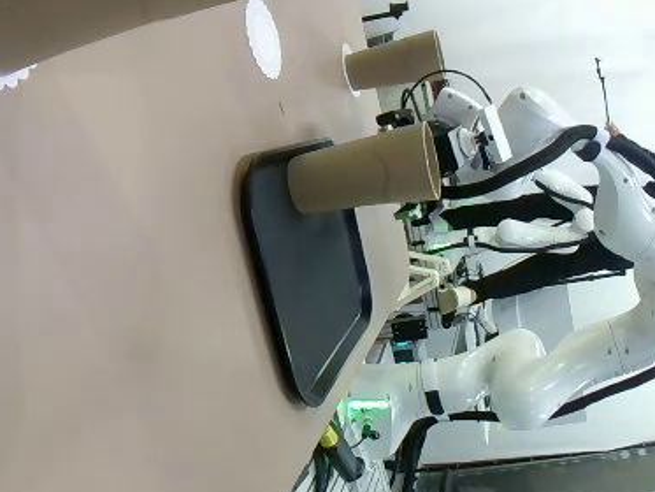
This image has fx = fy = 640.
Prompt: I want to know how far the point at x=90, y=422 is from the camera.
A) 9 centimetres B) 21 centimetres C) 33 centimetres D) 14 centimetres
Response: C

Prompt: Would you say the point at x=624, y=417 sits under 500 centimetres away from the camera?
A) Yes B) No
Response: A

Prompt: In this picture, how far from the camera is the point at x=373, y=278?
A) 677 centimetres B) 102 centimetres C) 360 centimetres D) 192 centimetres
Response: B

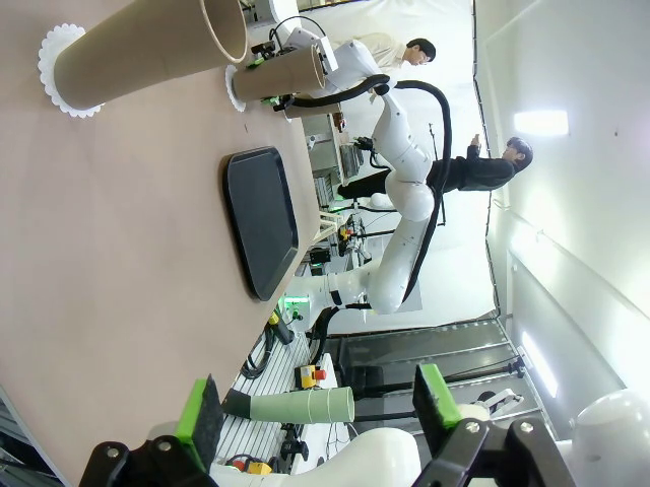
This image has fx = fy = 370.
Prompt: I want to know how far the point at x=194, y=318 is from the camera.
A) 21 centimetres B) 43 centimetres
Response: B

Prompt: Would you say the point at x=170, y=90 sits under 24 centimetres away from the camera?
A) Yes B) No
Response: B

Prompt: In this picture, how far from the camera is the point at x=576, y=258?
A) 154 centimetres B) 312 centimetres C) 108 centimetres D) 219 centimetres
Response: D

